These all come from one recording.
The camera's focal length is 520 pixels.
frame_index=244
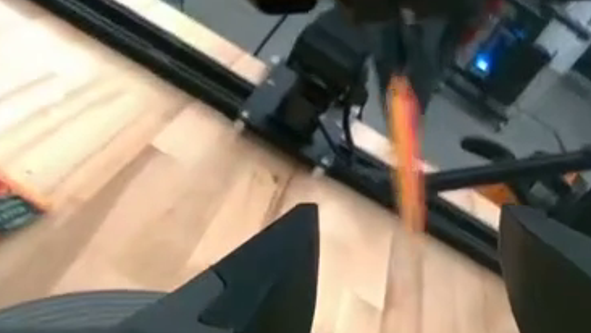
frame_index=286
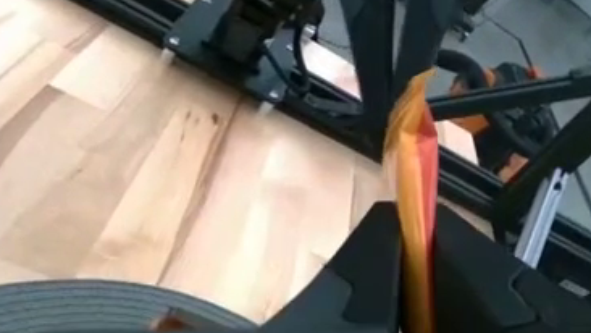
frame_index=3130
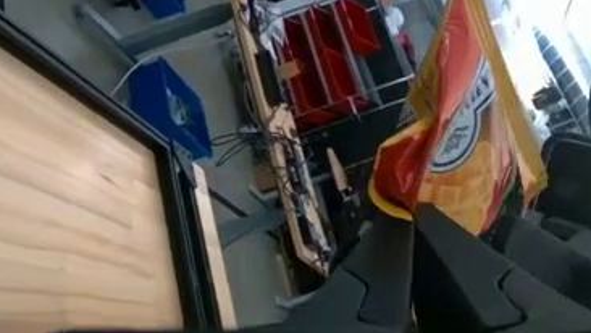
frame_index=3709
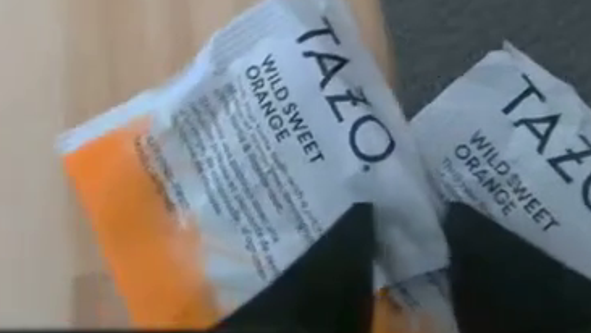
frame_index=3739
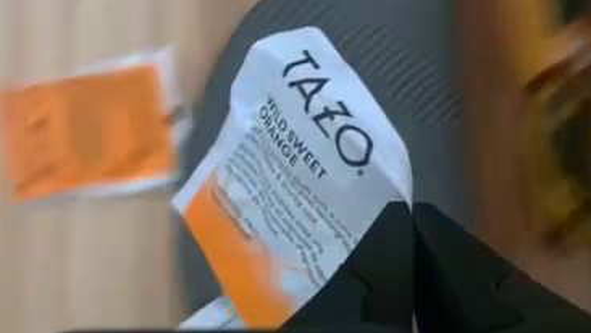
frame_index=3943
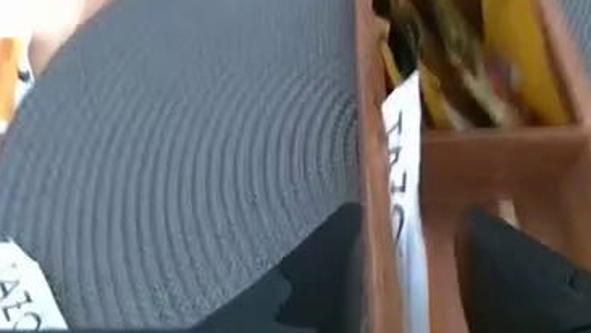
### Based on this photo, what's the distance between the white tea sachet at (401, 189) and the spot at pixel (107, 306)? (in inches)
4.8

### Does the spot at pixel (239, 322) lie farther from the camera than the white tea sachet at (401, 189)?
no

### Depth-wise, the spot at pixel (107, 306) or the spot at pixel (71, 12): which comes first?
spot at pixel (107, 306)

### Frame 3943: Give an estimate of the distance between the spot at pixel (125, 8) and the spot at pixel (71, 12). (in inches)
1.1

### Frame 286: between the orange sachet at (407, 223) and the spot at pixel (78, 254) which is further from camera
spot at pixel (78, 254)

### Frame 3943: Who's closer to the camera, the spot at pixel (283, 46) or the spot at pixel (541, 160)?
spot at pixel (541, 160)

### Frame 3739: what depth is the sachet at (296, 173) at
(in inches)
5.1

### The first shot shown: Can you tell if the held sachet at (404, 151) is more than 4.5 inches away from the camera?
yes

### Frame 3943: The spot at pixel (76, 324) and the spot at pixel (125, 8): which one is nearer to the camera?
spot at pixel (76, 324)

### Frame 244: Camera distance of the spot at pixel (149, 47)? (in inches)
25.1

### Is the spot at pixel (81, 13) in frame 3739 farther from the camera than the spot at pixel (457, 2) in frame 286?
yes

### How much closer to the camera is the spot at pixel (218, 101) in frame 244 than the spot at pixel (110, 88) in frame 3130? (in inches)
85.3

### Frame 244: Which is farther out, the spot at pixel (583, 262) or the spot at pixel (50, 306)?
spot at pixel (50, 306)

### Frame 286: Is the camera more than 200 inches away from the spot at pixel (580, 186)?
no

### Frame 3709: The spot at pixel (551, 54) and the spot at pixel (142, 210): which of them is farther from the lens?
spot at pixel (142, 210)

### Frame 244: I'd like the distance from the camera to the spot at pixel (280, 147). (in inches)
24.7

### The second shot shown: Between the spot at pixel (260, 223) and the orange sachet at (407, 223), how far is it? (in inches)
14.1

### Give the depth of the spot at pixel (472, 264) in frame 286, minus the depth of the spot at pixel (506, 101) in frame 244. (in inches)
-155.1

